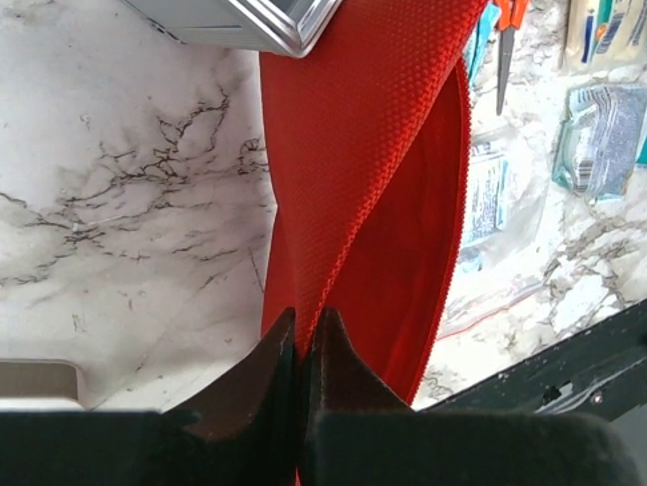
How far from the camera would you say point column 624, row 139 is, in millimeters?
347 millimeters

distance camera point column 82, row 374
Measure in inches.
9.2 inches

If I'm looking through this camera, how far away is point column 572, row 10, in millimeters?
284 millimeters

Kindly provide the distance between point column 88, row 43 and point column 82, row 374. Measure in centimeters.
13.9 centimeters

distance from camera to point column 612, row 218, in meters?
0.373 meters

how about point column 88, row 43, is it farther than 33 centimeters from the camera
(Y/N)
N

